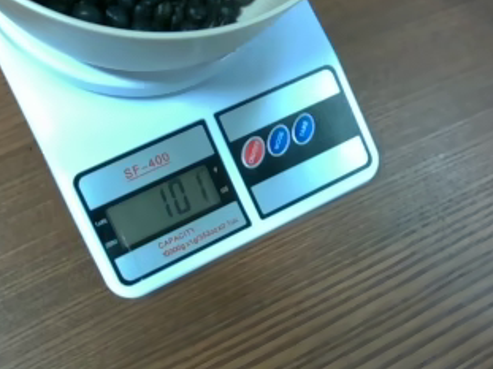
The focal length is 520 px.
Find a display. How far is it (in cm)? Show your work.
Pixel: (183, 197)
Opposite edges: (114, 230), (213, 181)
Size in pixels = sqrt((213 - 114)**2 + (230 - 181)**2) = 110 px
Actual size ~ 5.2 cm
Distance = focal length * actual size / size in pixels = 520 * 5.2 / 110 = 24.6 cm
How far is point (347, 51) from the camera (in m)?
0.286
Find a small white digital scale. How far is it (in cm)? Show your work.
Pixel: (192, 167)
Opposite edges: (40, 146), (312, 14)
Size in pixels = sqrt((312 - 40)**2 + (146 - 14)**2) = 302 px
Actual size ~ 14.9 cm
Distance = focal length * actual size / size in pixels = 520 * 14.9 / 302 = 25.7 cm
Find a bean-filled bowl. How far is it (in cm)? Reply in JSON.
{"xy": [140, 11], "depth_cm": 20.7}
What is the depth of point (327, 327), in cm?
26.7
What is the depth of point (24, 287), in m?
0.243
